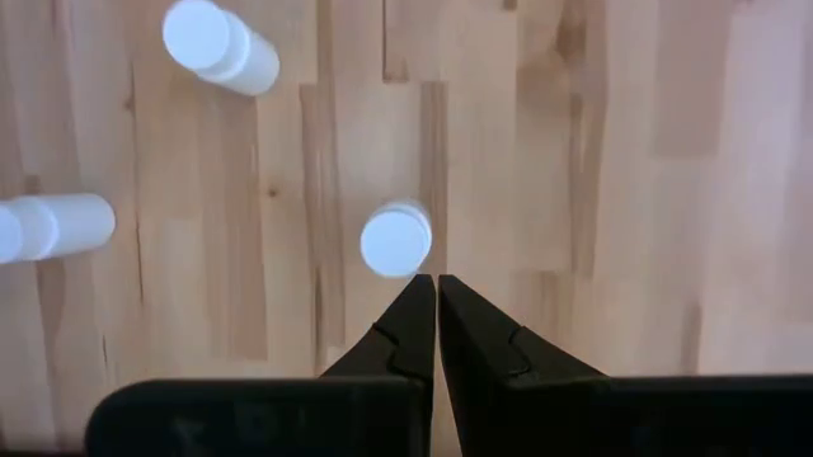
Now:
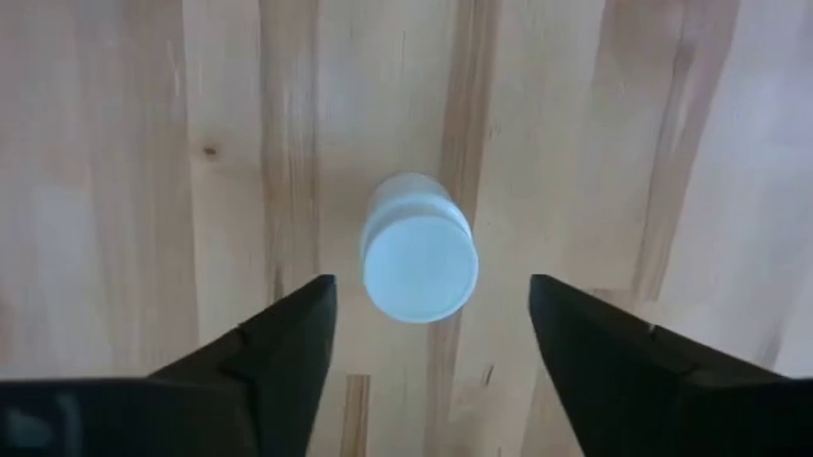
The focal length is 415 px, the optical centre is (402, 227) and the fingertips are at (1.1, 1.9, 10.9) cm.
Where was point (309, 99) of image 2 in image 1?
[332, 155]
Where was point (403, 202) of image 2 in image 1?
[385, 208]
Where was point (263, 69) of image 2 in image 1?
[304, 140]
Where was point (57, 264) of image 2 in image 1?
[178, 272]
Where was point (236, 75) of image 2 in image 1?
[288, 145]
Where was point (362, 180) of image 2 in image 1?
[369, 204]
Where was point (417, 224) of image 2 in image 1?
[388, 217]
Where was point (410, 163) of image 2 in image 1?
[400, 189]
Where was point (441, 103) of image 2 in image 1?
[416, 150]
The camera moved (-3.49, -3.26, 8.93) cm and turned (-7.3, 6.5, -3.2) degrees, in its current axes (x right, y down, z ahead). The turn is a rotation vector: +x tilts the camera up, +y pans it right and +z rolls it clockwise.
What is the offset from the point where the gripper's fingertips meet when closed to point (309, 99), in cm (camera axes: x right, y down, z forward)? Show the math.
Same point in image 1: (332, 155)
Lens distortion: small
Corrected for the turn = (332, 155) rotated by (7.3, -6.5, 3.2) degrees = (285, 91)
Shift in x = 285 - 309 = -24 px
Pixels from centre = 285 - 402 = -117 px
Depth = (focal length * move right - pixels from centre * move ahead) / shift = (415 * (-3.49) - (-117) * 8.93) / (-24) = (-1448.35 - (-1044.81)) / (-24) = -403.54 / (-24) = 16.8 cm
Right of the camera = (x - centre x) * depth / focal length = (309 - 402) * 16.8 / 415 = -3.8 cm
Down from the camera = (y - centre y) * depth / focal length = (99 - 227) * 16.8 / 415 = -5.2 cm
From the fingertips = (right, down, depth) - fingertips = (-3.8, -5.2, 16.8) - (1.1, 1.9, 10.9) = (-4.9, -7.1, 5.9) cm
If I closed now, would that point be between the fingertips? no
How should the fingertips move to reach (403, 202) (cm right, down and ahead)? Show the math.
Same point in image 1: (385, 208)
Lens distortion: small
Corrected for the turn = (385, 208) rotated by (7.3, -6.5, 3.2) degrees = (339, 152)
Shift in x = 339 - 403 = -64 px
Pixels from centre = 339 - 402 = -63 px
Depth = (focal length * move right - pixels from centre * move ahead) / shift = (415 * (-3.49) - (-63) * 8.93) / (-64) = (-1448.35 - (-562.59)) / (-64) = -885.76 / (-64) = 13.8 cm
Right of the camera = (x - centre x) * depth / focal length = (403 - 402) * 13.8 / 415 = 0.0 cm
Down from the camera = (y - centre y) * depth / focal length = (202 - 227) * 13.8 / 415 = -0.8 cm
From the fingertips = (right, down, depth) - fingertips = (0.0, -0.8, 13.8) - (1.1, 1.9, 10.9) = (-1.1, -2.7, 2.9) cm
If I closed now, would that point be between the fingertips? no
